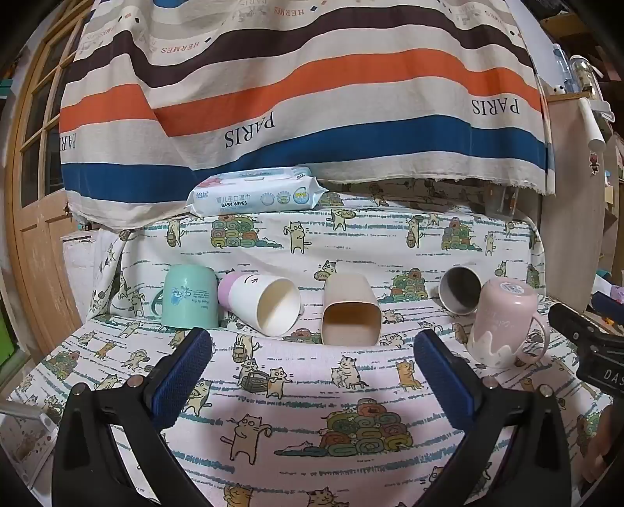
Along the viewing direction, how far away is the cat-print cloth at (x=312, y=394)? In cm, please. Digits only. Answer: 20.4
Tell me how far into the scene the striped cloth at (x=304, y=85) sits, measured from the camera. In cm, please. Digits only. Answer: 33.9
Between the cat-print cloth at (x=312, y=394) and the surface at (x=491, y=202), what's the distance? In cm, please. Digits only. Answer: 50.3
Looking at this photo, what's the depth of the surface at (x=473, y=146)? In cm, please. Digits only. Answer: 36.2
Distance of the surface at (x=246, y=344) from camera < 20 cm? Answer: no
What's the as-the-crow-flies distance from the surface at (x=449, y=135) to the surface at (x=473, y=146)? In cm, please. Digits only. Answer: 11.8
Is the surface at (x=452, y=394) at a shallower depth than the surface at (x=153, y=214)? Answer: yes
